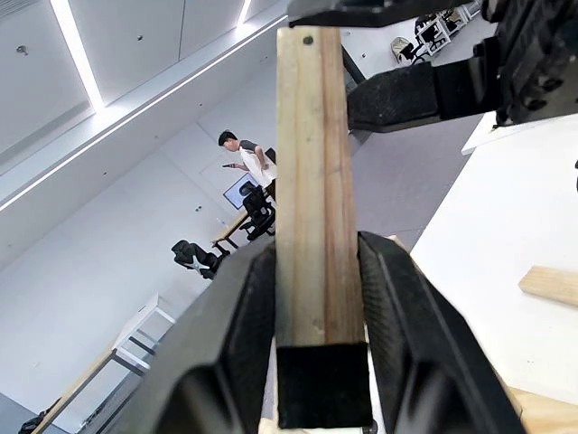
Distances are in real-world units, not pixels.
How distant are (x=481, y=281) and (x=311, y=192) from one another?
0.45 metres

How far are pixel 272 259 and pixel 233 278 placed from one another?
19 millimetres

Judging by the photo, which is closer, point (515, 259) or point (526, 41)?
point (526, 41)

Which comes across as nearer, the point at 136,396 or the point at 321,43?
the point at 136,396

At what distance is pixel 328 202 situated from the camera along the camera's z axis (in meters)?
0.10

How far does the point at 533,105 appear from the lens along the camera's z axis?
4.14 inches

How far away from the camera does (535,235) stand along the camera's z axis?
0.43m

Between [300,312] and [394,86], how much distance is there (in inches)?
4.91

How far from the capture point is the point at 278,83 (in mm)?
109

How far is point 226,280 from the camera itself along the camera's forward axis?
0.07m

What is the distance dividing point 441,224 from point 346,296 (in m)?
0.60

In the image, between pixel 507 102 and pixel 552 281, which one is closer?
pixel 507 102

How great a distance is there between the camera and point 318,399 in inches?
3.15

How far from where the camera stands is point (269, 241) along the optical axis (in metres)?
0.09

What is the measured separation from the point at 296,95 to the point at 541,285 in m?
0.41

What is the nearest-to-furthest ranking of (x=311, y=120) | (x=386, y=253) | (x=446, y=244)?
1. (x=386, y=253)
2. (x=311, y=120)
3. (x=446, y=244)

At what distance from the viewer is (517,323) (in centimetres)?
35.4

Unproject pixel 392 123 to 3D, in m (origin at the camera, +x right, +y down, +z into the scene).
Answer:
(0.045, -0.056, 0.143)

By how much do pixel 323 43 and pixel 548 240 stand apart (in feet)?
1.53

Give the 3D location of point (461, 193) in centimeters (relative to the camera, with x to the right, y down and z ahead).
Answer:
(36.4, -8.6, 64.4)

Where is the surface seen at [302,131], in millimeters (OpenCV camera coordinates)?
(-1, -38, 103)

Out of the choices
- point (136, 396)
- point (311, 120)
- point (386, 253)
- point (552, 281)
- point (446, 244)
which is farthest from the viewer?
point (446, 244)

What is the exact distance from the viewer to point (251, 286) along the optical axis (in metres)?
0.07
